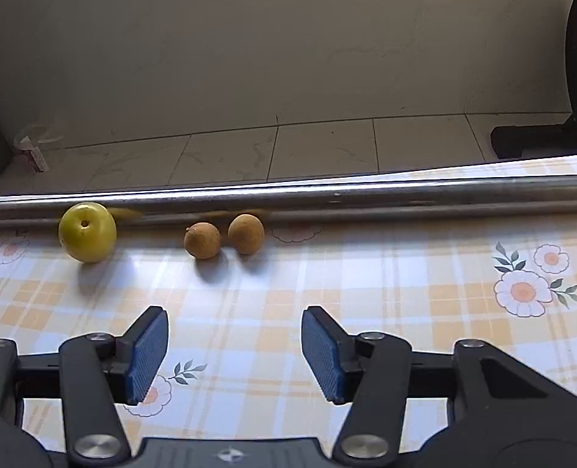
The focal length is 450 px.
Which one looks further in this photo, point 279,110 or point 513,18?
point 279,110

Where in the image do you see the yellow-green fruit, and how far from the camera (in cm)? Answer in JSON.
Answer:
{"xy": [86, 232], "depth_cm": 31.8}

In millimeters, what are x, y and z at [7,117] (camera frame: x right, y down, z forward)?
(-1068, -442, 1463)

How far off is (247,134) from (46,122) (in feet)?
2.521

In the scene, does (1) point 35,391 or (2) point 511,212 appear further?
(2) point 511,212

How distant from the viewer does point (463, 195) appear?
309 mm

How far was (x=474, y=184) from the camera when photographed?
1.014 feet

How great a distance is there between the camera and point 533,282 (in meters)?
0.265

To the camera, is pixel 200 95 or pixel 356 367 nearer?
pixel 356 367

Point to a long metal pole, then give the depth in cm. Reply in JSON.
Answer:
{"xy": [234, 198], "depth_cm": 33.8}

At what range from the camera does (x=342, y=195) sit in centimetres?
32.5

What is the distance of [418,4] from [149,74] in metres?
0.843

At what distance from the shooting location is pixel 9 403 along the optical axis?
67mm

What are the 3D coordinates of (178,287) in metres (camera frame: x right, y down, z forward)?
(-0.076, 0.038, 0.311)

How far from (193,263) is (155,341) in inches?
8.49

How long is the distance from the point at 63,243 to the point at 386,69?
1.137 meters

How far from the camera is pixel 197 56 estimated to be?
1.271m

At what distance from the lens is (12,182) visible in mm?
1447

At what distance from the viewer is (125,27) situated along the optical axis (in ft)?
3.988
